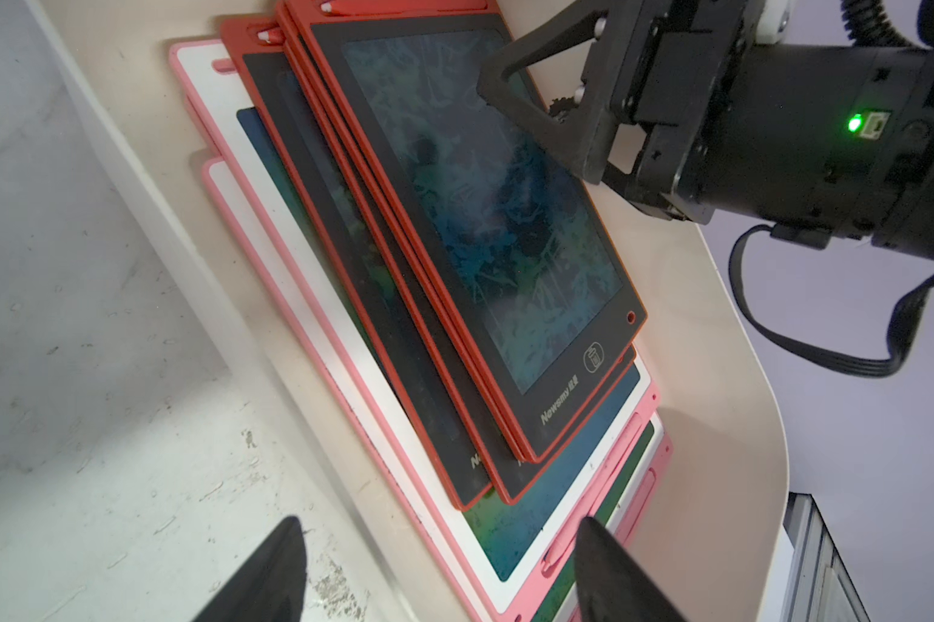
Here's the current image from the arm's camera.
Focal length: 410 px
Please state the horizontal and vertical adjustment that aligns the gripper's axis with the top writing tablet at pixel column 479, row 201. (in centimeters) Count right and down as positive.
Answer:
[1.5, -4.0]
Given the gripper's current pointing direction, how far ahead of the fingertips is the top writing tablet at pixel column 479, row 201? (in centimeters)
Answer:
14.2
